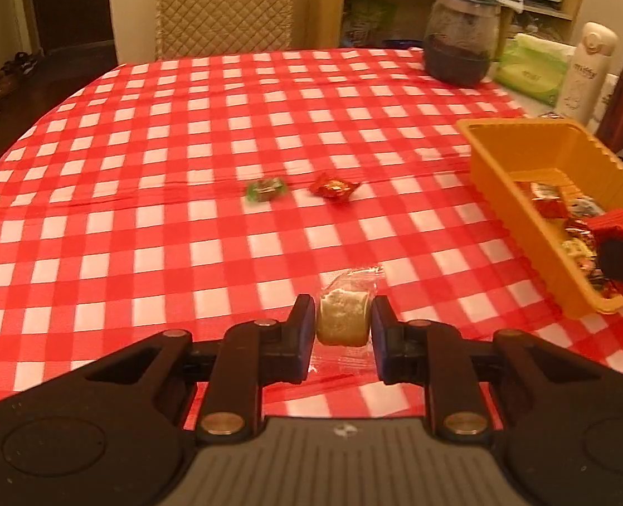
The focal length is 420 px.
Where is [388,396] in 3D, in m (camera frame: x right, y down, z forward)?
(0.054, 0.106, 0.287)

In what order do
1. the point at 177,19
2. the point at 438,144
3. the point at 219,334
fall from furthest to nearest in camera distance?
the point at 177,19, the point at 438,144, the point at 219,334

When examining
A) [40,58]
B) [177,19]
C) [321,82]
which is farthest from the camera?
[40,58]

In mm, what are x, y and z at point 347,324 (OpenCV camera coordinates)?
(11, 23, 133)

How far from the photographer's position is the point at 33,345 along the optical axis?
0.290 meters

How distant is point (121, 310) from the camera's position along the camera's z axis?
12.76 inches

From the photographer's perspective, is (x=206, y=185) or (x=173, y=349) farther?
(x=206, y=185)

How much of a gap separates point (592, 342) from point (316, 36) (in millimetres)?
1236

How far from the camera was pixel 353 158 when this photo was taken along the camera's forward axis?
0.474 metres

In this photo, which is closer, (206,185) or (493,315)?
(493,315)

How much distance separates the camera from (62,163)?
17.67 inches

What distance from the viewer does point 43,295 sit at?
325 millimetres

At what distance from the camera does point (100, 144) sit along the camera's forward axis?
47.8 centimetres

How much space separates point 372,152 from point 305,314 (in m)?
0.395

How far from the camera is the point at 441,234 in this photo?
0.401 meters

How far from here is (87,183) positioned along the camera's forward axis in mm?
424

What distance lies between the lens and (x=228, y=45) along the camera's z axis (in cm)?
115.3

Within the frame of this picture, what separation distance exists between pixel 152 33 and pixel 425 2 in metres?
1.031

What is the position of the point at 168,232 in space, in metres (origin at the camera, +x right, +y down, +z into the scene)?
(-0.138, -0.018, 0.385)

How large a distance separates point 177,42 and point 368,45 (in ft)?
2.284

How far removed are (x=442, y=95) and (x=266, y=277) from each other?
441 mm

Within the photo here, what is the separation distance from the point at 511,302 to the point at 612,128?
377 millimetres

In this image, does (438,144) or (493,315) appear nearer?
(493,315)
